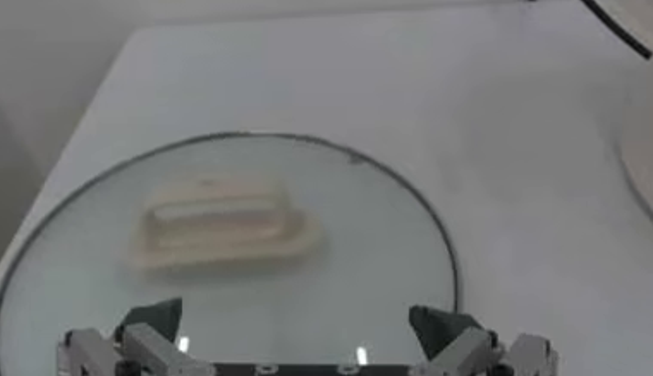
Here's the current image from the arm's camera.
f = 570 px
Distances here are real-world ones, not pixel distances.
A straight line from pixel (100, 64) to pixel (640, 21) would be 57cm long.
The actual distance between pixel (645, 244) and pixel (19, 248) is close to 40cm.
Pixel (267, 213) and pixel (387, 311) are 9cm apart.
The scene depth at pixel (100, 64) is 67cm.
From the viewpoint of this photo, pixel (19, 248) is 36cm away.
